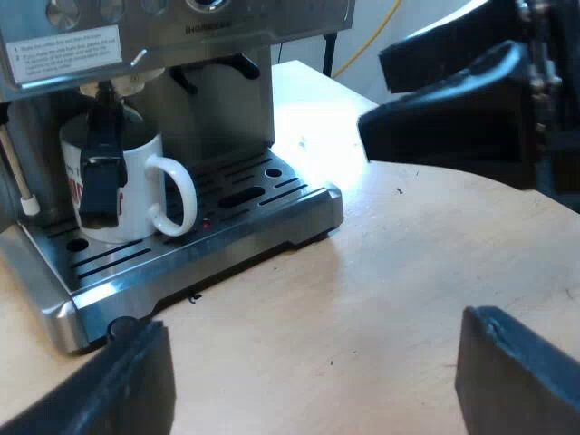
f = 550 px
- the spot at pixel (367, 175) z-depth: 29 in
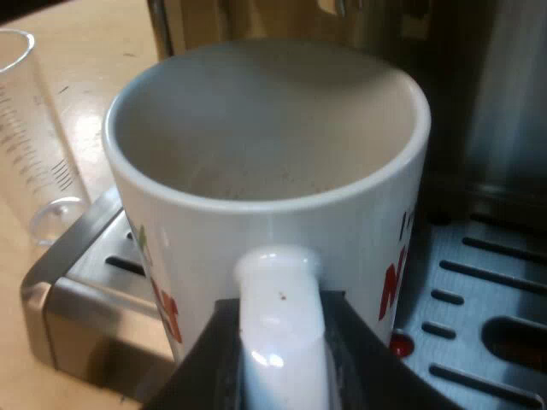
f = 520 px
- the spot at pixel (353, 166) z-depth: 7 in
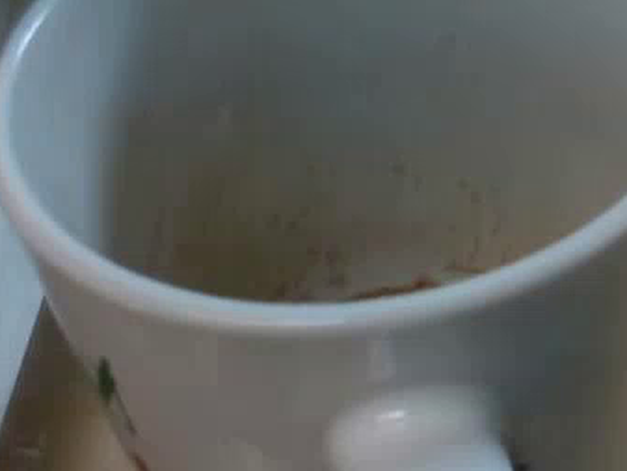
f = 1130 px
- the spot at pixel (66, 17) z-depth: 6 in
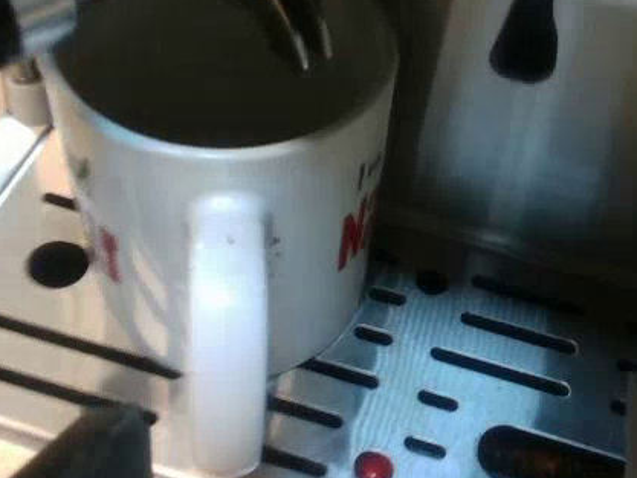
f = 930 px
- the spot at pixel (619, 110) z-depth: 10 in
